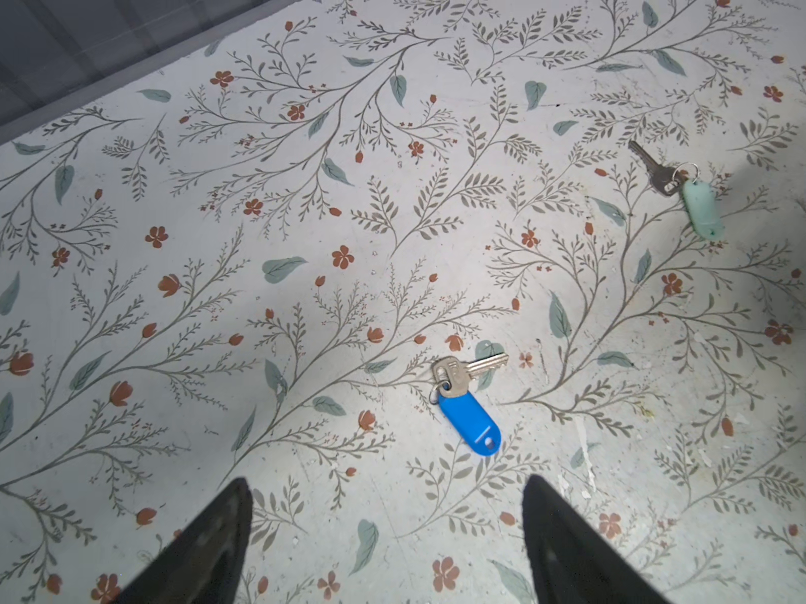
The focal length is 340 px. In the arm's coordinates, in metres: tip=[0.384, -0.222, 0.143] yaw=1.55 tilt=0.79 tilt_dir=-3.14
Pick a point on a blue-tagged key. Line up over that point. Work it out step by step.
Blue-tagged key: pixel (453, 374)
Where the gripper would land: (386, 457)
Offset right in the picture ≈ 0.045 m
Offset up in the picture ≈ 0.049 m
Picture right, in the arm's axes = (cos(yaw), sin(yaw)) = (cos(1.55), sin(1.55)) = (0.021, 1.000)
Picture up, in the arm's axes = (-sin(yaw), cos(yaw)) = (-1.000, 0.021)
Move = offset right × picture right + offset up × picture up = 0.045 × (0.021, 1.000) + 0.049 × (-1.000, 0.021) = (-0.048, 0.046) m
Target = tip + move = (0.384, -0.222) + (-0.048, 0.046) = (0.336, -0.176) m
Distance to move = √((-0.048)² + 0.046²) = 0.066 m
Lined up already (within 0.02 m)? 0.066 ≥ 0.02, so no
